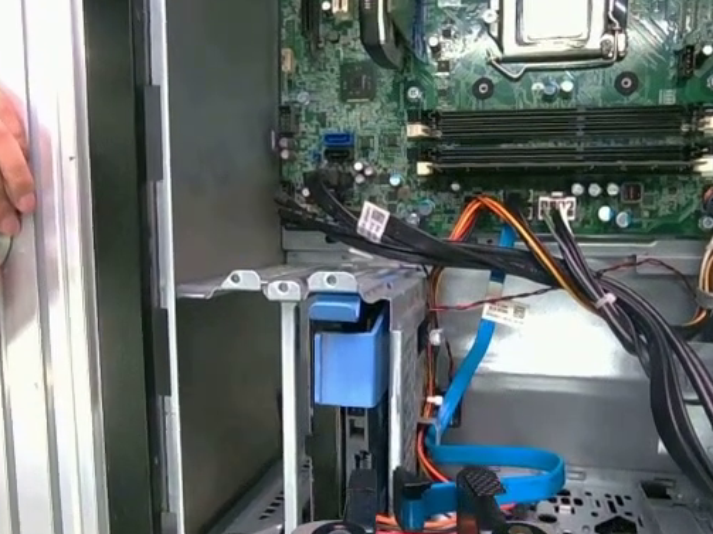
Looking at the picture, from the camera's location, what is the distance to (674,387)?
0.22m

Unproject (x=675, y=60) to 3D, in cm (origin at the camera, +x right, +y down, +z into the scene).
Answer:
(16.7, -10.9, 28.6)

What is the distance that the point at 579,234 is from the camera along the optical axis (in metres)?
0.30

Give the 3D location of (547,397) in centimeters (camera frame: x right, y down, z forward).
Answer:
(11.6, 7.9, 33.4)

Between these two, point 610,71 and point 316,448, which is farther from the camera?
point 610,71

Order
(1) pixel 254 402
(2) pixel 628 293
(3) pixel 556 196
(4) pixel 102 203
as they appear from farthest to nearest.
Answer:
(1) pixel 254 402, (3) pixel 556 196, (2) pixel 628 293, (4) pixel 102 203

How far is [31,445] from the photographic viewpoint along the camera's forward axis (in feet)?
1.44

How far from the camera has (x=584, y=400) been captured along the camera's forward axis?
0.33 metres

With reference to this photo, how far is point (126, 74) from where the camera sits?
19.1 centimetres

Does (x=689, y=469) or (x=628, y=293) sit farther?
(x=628, y=293)

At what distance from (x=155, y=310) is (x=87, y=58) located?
0.291 feet

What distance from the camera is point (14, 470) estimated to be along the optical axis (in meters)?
0.45

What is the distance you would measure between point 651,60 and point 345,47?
168mm

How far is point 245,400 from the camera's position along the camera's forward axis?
0.31 metres

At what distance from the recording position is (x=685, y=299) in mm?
300

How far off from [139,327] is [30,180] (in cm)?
27.9

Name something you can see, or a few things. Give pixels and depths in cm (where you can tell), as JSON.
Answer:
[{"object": "disk", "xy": [349, 357], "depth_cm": 19.7}, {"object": "bright blue flat cable", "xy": [512, 456]}]

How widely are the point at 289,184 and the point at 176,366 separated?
0.530ft
